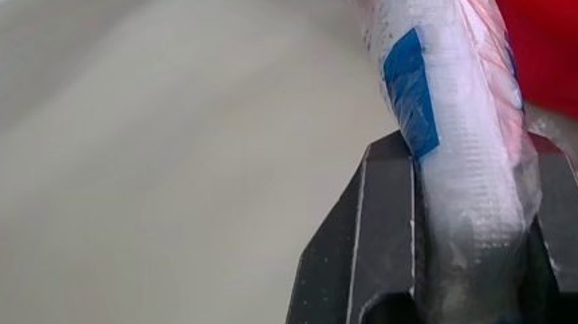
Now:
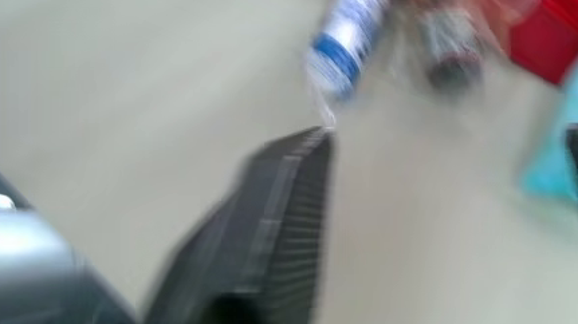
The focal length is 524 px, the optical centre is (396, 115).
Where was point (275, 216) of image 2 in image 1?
on the gripper
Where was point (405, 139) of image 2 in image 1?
out of view
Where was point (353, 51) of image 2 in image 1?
out of view
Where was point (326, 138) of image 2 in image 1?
on the gripper
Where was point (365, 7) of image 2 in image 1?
hidden
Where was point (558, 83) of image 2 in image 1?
out of view
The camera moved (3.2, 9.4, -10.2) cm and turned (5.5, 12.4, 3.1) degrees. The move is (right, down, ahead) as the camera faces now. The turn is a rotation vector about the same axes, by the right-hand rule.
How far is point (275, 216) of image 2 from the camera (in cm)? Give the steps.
Match in image 1: it moves with the camera, so can't triangulate
Depth by eye: about 6.7 cm
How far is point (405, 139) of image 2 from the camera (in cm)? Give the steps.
Match in image 1: out of view, so can't triangulate
Depth by eye: about 23.5 cm
